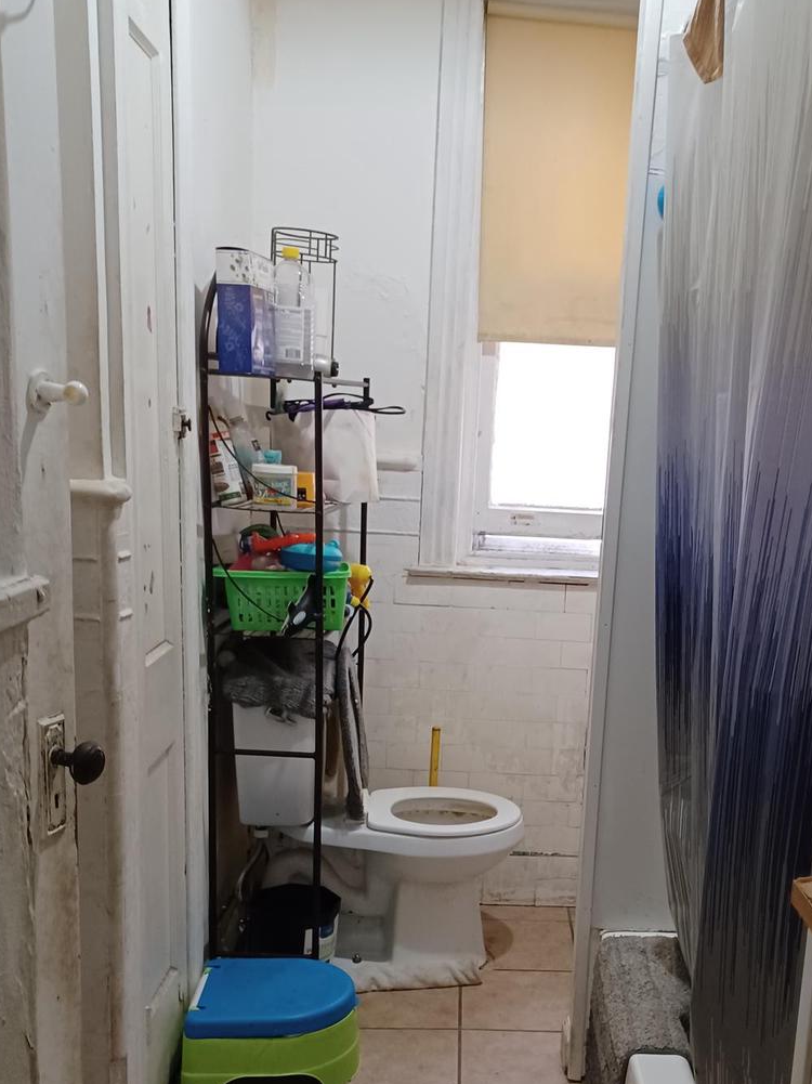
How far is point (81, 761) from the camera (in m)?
1.517
